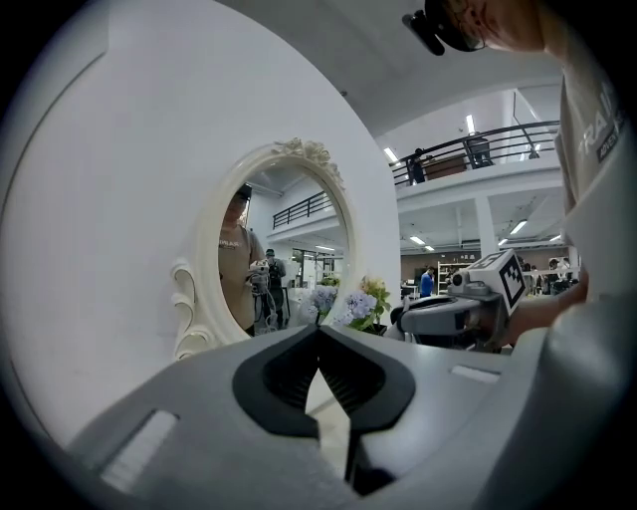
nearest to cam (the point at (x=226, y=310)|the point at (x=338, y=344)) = point at (x=338, y=344)
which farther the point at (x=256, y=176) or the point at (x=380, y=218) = point at (x=380, y=218)
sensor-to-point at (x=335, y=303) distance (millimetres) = 557
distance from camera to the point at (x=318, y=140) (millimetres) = 494
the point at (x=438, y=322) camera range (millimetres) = 129
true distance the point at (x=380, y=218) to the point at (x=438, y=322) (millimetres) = 782
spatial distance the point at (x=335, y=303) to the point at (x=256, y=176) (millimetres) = 500
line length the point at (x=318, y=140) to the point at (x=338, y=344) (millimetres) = 634
